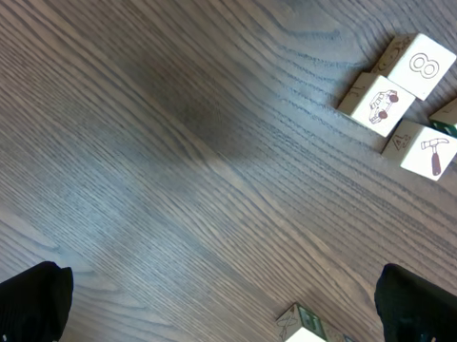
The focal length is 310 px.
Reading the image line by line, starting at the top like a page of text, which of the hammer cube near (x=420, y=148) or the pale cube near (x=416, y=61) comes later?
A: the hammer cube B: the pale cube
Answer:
A
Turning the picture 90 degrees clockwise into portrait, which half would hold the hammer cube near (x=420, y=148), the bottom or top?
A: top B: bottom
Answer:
B
